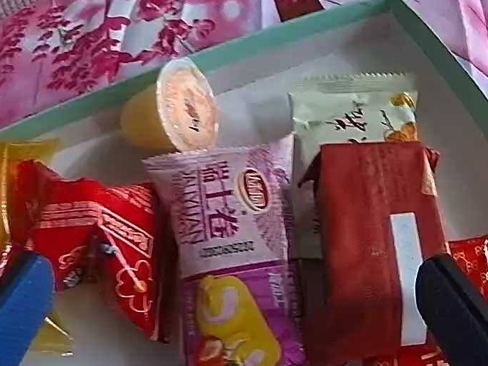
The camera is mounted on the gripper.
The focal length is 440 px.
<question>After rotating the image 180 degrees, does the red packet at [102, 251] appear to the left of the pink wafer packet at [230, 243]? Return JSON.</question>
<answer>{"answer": "no"}</answer>
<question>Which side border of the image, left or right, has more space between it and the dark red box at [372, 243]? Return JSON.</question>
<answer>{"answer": "left"}</answer>
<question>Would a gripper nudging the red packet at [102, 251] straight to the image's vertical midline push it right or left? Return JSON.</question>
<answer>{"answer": "right"}</answer>
